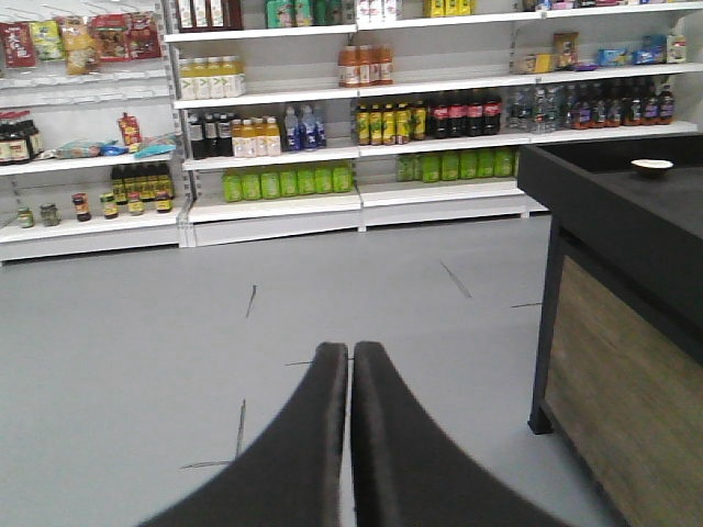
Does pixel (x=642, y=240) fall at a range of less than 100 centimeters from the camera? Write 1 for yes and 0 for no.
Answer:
1
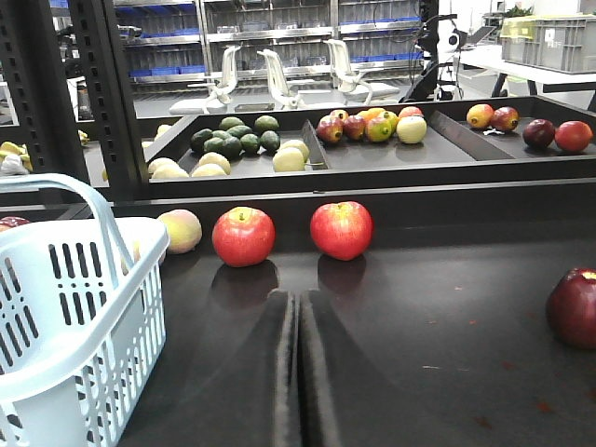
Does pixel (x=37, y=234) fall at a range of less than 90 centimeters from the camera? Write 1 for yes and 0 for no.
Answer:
1
